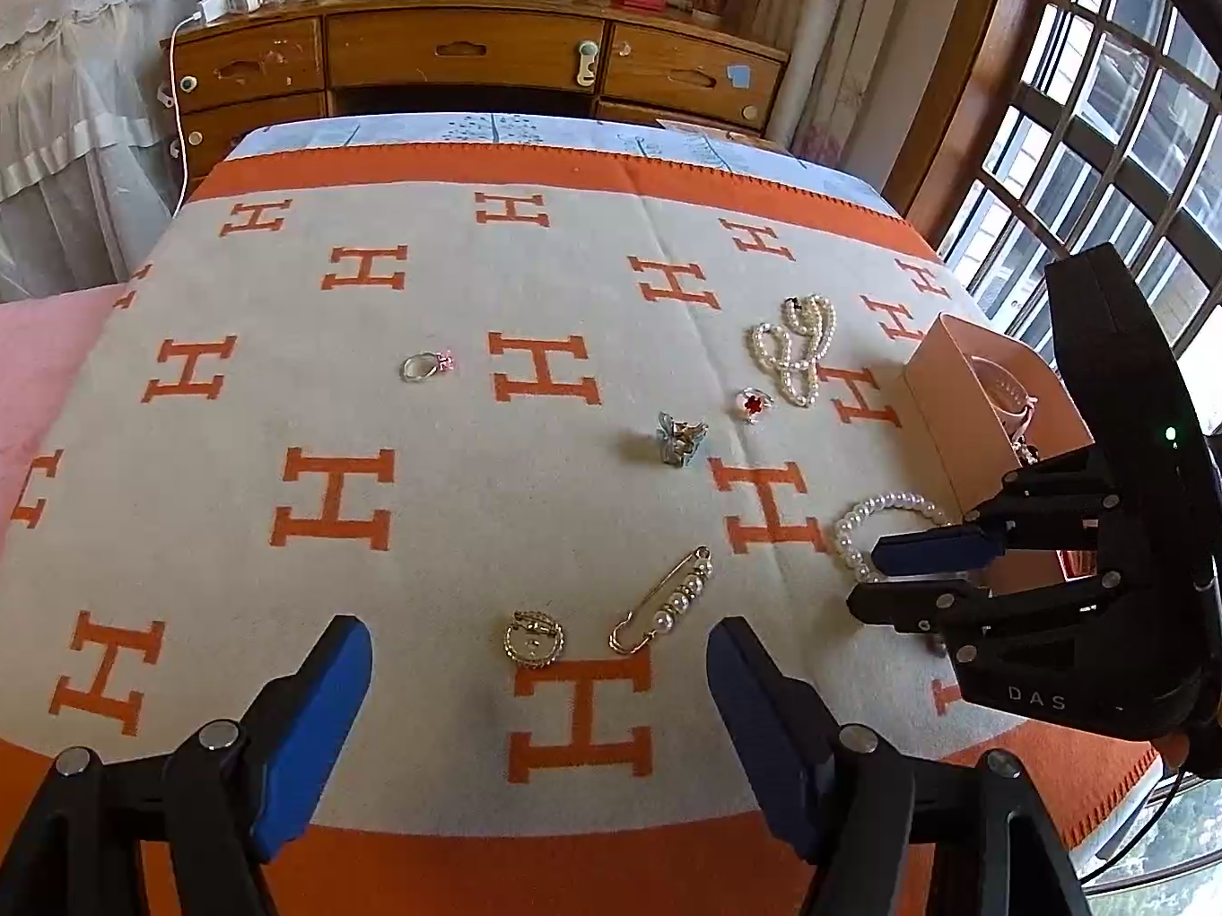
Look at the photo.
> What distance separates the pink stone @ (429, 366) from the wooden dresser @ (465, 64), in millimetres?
868
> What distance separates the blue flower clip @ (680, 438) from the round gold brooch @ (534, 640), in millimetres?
101
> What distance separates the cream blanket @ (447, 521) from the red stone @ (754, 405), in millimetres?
148
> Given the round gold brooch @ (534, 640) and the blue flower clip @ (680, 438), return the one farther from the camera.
blue flower clip
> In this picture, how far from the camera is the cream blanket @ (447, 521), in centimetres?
19.9
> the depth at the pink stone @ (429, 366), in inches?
9.5
